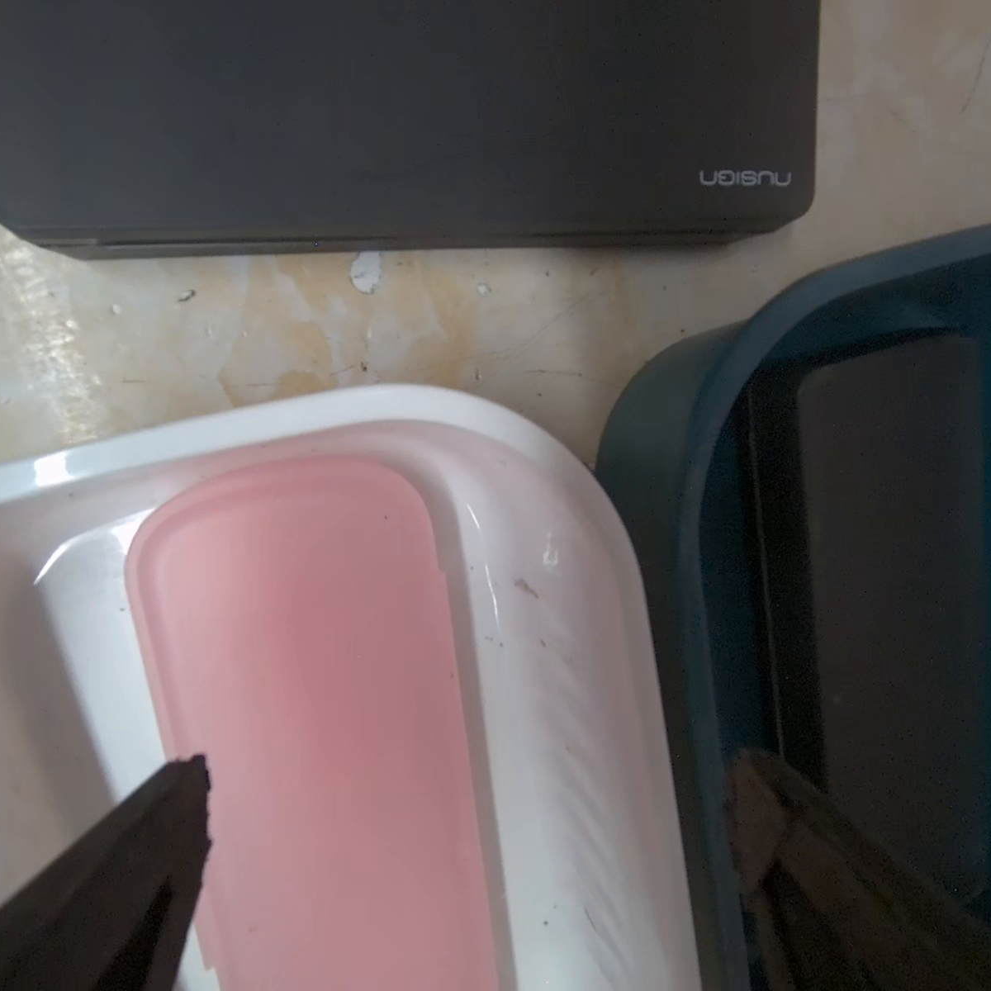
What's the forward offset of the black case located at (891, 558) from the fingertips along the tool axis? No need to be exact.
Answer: ~80 mm
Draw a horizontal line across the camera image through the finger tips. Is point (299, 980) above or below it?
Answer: below
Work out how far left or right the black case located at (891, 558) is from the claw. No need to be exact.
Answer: right 129 mm
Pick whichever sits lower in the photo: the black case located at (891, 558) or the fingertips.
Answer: the fingertips
